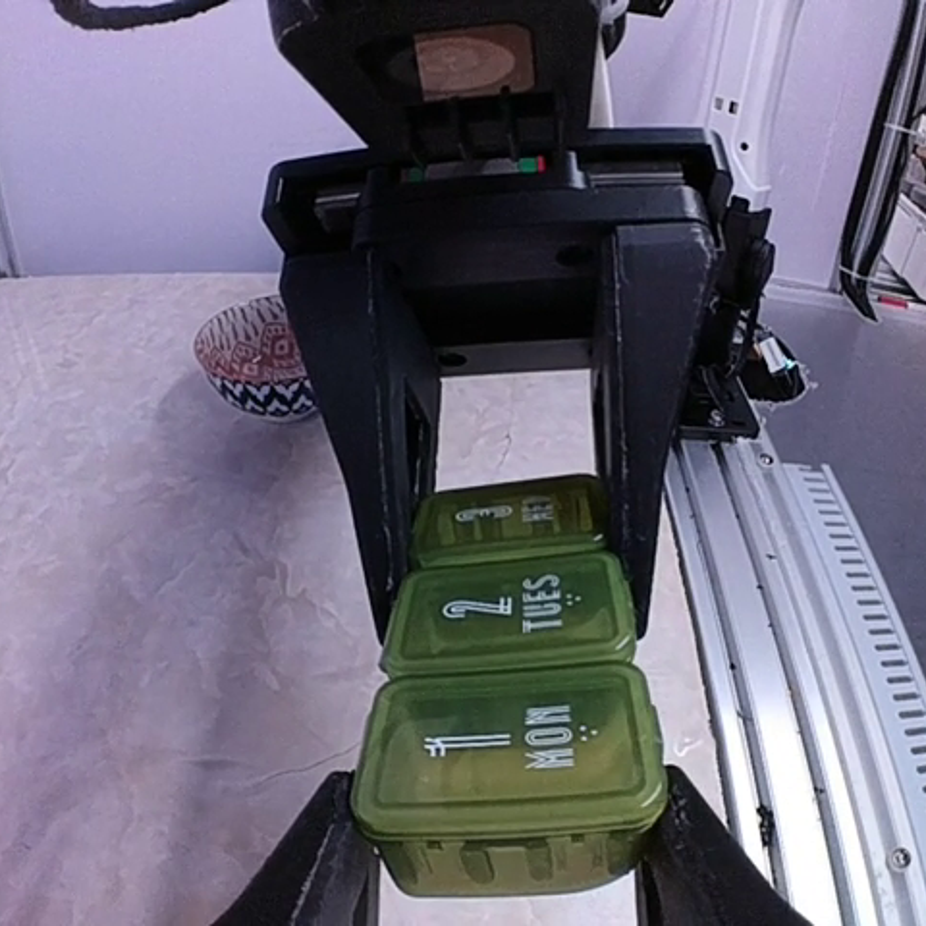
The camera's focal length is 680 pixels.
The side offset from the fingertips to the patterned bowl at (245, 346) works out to 18 centimetres left.
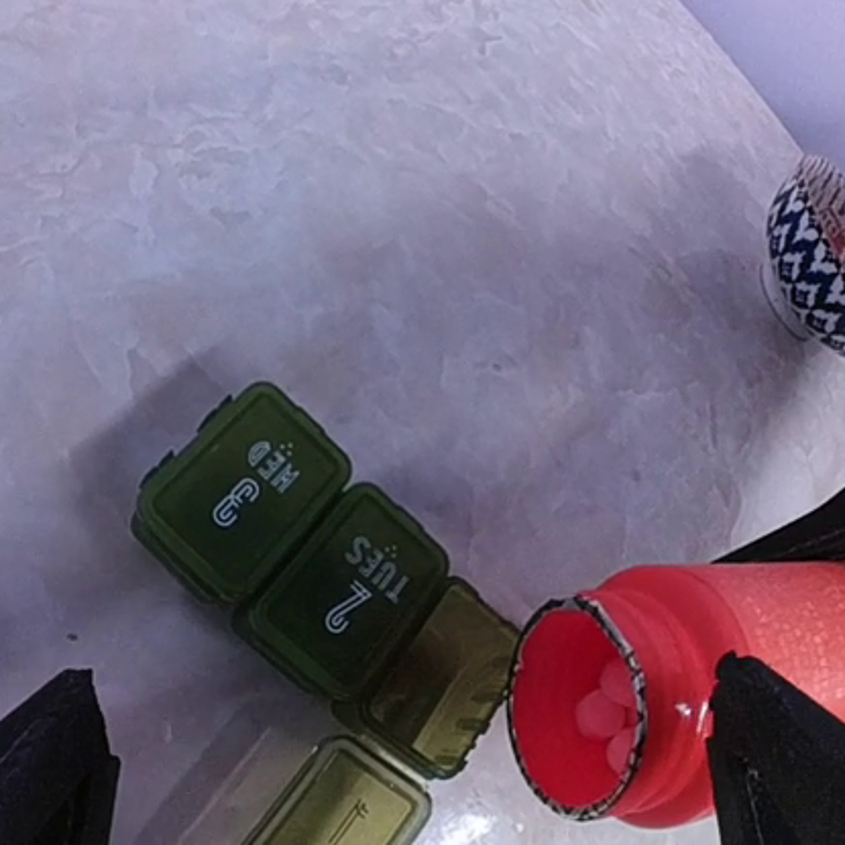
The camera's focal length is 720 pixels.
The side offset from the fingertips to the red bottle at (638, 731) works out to 4 centimetres right.
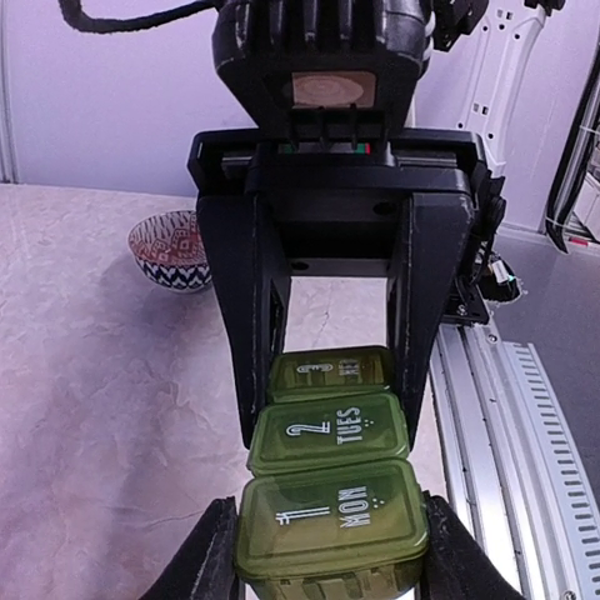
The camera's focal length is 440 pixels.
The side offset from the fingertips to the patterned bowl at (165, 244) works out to 17 centimetres left.
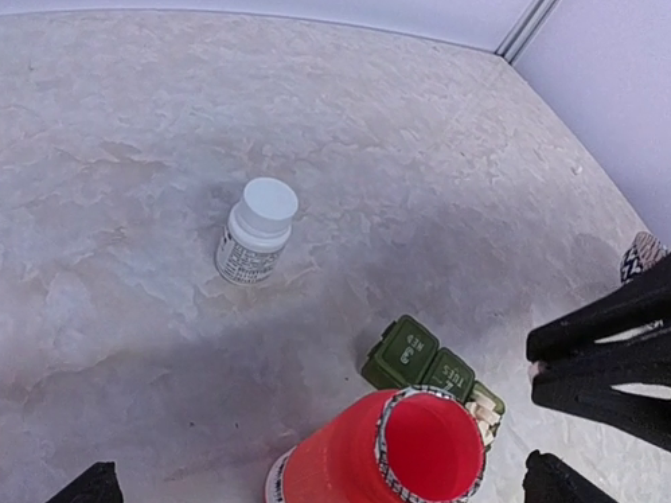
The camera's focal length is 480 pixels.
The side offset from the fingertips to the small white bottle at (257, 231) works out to 3 centimetres left.
